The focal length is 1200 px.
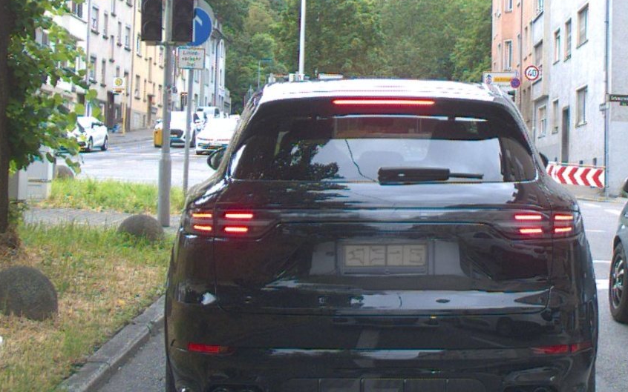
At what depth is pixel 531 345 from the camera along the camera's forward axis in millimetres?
4787

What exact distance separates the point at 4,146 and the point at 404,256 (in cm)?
598

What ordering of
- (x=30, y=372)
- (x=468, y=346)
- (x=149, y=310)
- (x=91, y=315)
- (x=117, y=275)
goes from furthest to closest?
(x=117, y=275), (x=149, y=310), (x=91, y=315), (x=30, y=372), (x=468, y=346)

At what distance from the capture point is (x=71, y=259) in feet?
33.6

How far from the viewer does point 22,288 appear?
7.89 meters

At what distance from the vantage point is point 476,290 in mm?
4777

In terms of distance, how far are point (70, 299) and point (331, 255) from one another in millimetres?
4557

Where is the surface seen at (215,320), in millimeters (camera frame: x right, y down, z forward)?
(-400, 485, 5022)

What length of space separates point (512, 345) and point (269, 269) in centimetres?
104

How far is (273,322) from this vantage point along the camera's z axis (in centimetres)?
496

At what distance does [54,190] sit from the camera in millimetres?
18730

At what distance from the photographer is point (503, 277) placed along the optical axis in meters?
4.91

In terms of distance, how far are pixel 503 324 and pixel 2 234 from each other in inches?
246

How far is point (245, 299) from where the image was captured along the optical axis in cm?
494

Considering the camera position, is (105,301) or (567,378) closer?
(567,378)

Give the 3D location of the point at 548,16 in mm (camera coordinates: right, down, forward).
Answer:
(9868, -7173, 49497)

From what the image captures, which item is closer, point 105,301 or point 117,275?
point 105,301

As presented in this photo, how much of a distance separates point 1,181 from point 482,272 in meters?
6.19

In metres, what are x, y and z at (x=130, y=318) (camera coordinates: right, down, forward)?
(-1.24, 0.78, 8.30)

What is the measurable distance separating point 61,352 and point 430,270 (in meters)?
2.97

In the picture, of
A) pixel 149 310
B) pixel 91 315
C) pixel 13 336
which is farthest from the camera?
pixel 149 310

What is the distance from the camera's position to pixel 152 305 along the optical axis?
904 cm
